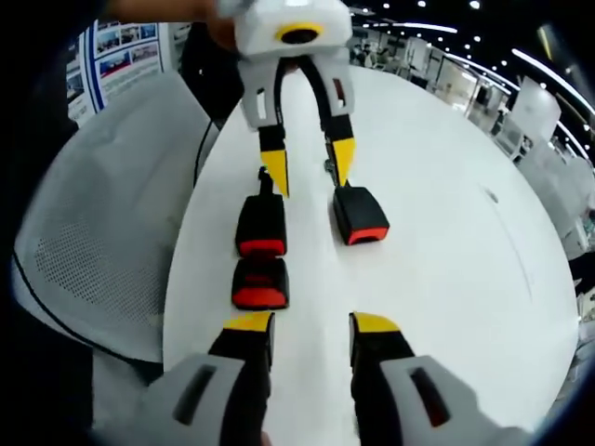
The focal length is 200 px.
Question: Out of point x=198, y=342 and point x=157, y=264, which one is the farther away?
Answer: point x=157, y=264

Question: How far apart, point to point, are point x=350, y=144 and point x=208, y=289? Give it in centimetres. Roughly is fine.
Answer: 20 centimetres

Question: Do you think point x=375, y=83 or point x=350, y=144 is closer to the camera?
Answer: point x=350, y=144

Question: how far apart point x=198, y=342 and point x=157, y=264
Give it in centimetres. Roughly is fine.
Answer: 12 centimetres

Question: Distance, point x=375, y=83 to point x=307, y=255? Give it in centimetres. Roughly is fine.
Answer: 103 centimetres

